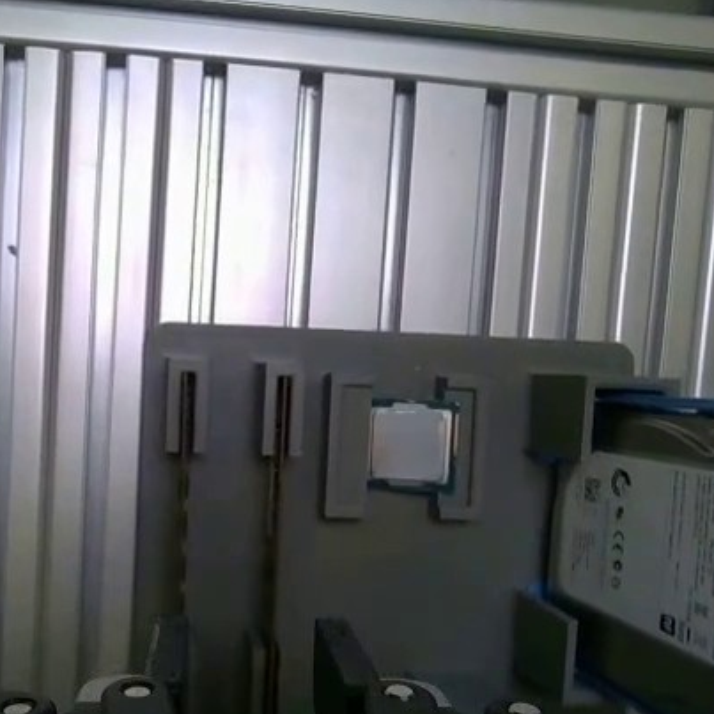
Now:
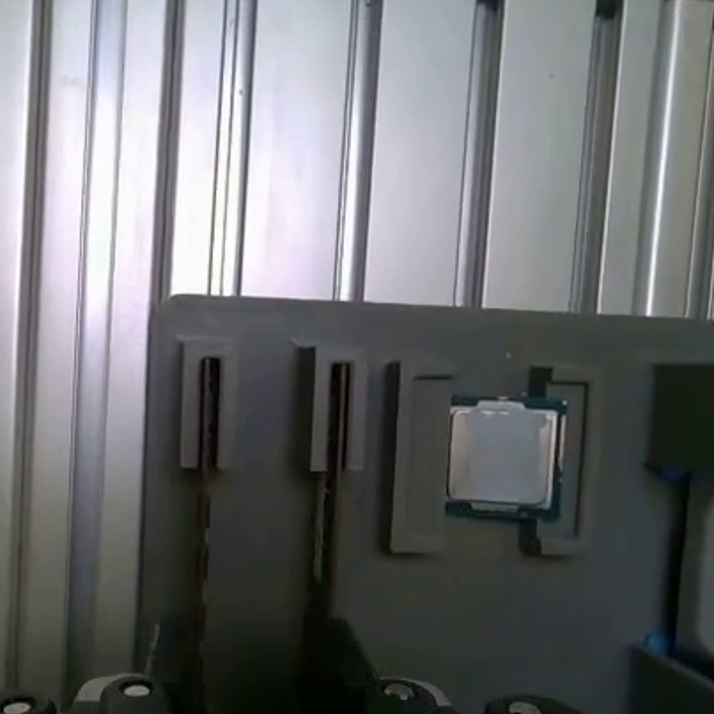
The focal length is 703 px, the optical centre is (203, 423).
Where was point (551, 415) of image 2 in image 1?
[447, 413]
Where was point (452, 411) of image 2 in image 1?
[373, 411]
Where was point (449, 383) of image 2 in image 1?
[370, 390]
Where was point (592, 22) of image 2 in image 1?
[483, 109]
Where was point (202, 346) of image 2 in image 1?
[182, 362]
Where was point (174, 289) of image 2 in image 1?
[163, 317]
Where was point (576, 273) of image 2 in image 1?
[473, 304]
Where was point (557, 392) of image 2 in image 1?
[452, 396]
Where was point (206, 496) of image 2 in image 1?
[185, 474]
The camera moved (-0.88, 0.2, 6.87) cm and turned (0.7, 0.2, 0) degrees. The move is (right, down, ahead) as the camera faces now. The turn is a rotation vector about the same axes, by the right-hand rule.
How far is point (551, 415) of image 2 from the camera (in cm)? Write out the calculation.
Match in image 1: (447, 413)
Lens distortion: small
Corrected for the turn = (447, 413) rotated by (-0.7, -0.2, 0) degrees = (444, 422)
Parallax in x = 444 - 551 = -107 px
Pixels from centre = 444 - 203 = 241 px
Depth = (focal length * move right - pixels from centre * move ahead) / parallax = (703 * (-0.88) - 241 * 6.87) / (-107) = (-618.64 - 1655.67) / (-107) = -2274.31 / (-107) = 21.3 cm
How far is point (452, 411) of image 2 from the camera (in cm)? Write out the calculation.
Match in image 1: (373, 411)
Lens distortion: small
Corrected for the turn = (373, 411) rotated by (-0.7, -0.2, 0) degrees = (370, 420)
Parallax in x = 370 - 452 = -82 px
Pixels from centre = 370 - 203 = 167 px
Depth = (focal length * move right - pixels from centre * move ahead) / parallax = (703 * (-0.88) - 167 * 6.87) / (-82) = (-618.64 - 1147.29) / (-82) = -1765.93 / (-82) = 21.5 cm
